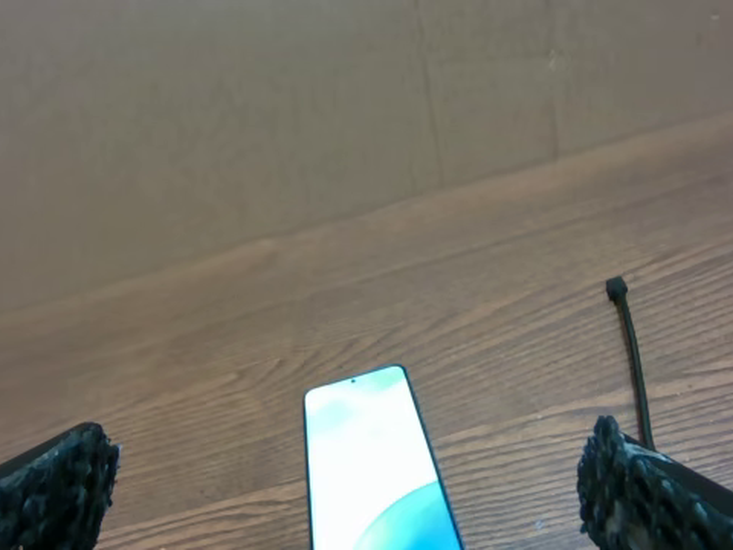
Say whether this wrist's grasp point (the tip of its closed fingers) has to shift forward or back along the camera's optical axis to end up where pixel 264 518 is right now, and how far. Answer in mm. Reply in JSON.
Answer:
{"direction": "forward", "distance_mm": 186}

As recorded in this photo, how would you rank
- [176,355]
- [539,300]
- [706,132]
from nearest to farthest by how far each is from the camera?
[539,300]
[176,355]
[706,132]

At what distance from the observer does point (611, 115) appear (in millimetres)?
618

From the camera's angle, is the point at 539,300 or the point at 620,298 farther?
the point at 539,300

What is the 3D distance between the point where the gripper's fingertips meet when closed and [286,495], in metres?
0.22

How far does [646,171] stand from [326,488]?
0.48 meters

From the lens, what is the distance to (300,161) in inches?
23.32

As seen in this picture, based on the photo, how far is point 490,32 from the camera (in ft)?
1.83

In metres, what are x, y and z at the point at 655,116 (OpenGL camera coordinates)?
(0.363, 0.198, -0.627)

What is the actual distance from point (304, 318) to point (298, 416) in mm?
121

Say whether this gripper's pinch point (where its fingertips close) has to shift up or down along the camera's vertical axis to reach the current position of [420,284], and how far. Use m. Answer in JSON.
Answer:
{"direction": "up", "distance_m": 0.025}

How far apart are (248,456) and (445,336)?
0.544 ft

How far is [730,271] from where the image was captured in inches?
14.57

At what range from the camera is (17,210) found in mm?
572

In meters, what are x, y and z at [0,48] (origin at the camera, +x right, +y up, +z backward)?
(-0.377, 0.234, -0.498)

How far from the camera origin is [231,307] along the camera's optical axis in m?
0.50

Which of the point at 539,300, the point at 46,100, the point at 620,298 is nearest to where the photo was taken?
the point at 620,298

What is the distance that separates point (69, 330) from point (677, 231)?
0.61 m

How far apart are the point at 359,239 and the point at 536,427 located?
31.7 cm

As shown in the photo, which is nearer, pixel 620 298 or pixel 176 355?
pixel 620 298

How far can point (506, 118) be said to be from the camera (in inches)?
23.72

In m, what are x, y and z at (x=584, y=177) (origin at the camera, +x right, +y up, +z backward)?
(0.244, 0.109, -0.561)

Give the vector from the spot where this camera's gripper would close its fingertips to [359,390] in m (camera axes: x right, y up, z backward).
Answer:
(-0.002, -0.045, -0.246)

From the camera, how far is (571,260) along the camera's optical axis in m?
0.43

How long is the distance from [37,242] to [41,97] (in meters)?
0.17

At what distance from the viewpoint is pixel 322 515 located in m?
0.27

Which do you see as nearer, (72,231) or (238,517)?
(238,517)
